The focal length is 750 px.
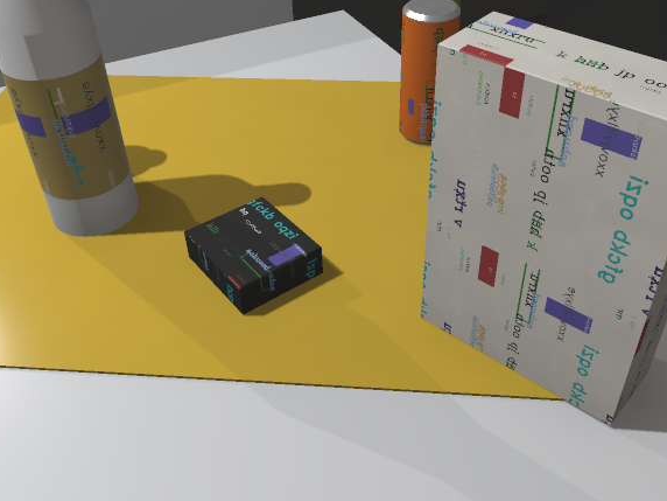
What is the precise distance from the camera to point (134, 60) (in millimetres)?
915

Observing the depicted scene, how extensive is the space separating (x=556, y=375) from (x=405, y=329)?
115mm

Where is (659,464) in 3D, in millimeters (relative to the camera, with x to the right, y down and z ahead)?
(204, 133, 466)

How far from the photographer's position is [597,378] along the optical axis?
0.471 meters

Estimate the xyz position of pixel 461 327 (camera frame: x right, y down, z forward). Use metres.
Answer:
(0.092, 0.055, 0.538)

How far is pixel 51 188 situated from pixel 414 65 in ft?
1.115

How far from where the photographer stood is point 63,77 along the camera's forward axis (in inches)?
21.97

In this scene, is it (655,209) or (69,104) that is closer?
(655,209)

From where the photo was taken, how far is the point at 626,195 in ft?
1.274

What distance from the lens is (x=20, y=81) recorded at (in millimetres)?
557

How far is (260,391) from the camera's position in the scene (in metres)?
0.519

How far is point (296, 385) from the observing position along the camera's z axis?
522 millimetres

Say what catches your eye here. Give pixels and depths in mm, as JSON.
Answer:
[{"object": "box", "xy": [563, 203], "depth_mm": 419}, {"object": "can", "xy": [420, 61], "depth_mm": 688}]

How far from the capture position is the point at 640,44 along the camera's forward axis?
2.664 m

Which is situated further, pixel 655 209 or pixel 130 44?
pixel 130 44

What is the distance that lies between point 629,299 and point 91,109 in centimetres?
41.7

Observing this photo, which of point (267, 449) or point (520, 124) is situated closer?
point (520, 124)

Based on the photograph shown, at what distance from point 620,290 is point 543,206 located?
0.064 metres
